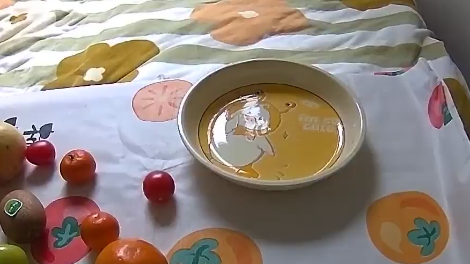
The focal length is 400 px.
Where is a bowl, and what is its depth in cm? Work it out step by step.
Position in the image: (262, 122)
Opposite edges: (178, 115), (364, 133)
Size in the image = sqrt((364 - 178)^2 + (133 - 115)^2) = 187 px
Actual size ≈ 19.9 cm
Depth = focal length * actual size / size in the image = 400 * 19.9 / 187 = 42.6 cm
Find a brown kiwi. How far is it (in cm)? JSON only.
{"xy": [20, 210], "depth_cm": 35.4}
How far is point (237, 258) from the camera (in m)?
0.354
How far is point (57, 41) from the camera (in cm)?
99.3
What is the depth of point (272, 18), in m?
0.962
